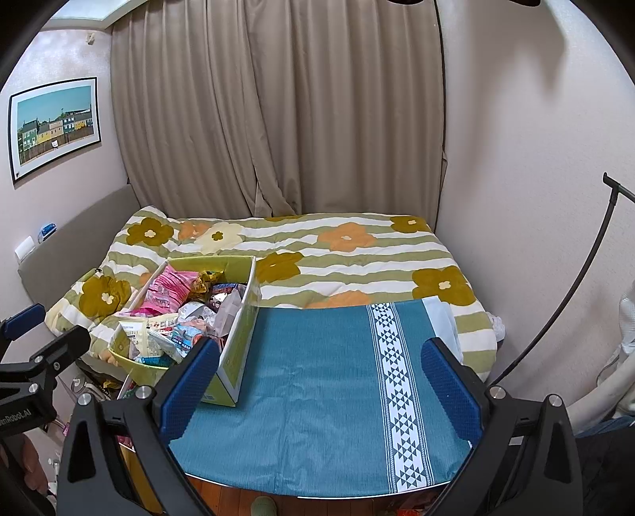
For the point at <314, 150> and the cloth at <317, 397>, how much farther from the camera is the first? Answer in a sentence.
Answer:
It's 3 feet farther away.
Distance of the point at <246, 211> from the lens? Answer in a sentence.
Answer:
I'd estimate 5 feet.
